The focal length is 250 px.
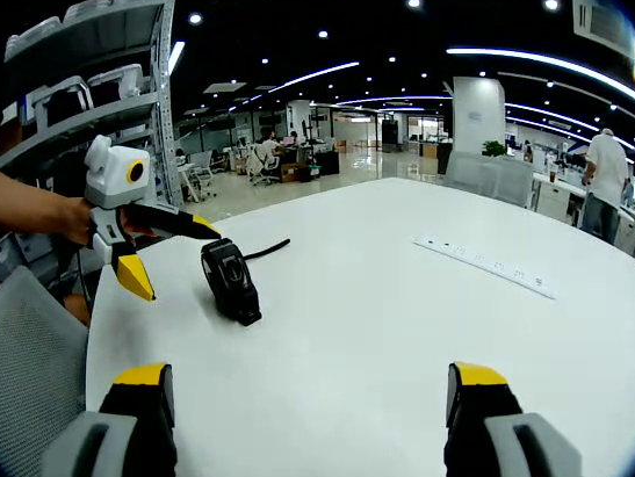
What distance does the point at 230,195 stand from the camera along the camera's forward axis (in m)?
4.21

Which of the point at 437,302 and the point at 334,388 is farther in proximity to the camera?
the point at 437,302

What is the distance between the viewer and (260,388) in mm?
191

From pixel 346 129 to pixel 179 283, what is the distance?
20.376ft

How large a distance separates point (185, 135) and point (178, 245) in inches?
250.46

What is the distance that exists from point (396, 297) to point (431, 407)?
0.16 metres

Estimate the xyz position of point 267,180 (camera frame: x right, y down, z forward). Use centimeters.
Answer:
(-102.5, -120.6, 491.3)

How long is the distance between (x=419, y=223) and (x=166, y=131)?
3.222 ft

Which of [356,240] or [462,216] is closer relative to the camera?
[356,240]

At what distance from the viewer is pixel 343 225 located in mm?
546

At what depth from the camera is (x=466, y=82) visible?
399.7 cm

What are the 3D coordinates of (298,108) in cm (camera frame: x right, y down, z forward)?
(-46.7, -338.4, 573.7)

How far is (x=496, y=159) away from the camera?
34.74 inches

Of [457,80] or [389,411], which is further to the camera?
[457,80]

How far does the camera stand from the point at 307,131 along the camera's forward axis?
5.70 m

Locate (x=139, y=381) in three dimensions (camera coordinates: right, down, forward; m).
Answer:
(-0.073, 0.058, 0.068)

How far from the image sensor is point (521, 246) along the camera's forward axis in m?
0.41

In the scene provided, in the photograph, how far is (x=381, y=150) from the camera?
567.9cm

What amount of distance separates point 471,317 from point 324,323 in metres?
0.19

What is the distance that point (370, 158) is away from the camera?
18.048 ft

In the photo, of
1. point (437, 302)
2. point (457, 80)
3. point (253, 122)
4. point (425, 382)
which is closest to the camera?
point (425, 382)

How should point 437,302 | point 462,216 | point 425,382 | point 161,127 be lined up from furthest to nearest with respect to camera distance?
point 161,127 → point 462,216 → point 437,302 → point 425,382

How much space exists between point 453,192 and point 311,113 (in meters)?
5.86
